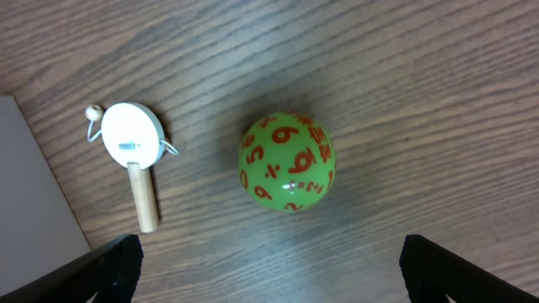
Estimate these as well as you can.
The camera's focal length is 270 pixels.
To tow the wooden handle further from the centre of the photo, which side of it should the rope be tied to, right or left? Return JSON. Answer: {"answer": "left"}
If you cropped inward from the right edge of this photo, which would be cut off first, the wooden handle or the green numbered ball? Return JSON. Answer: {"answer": "the green numbered ball"}
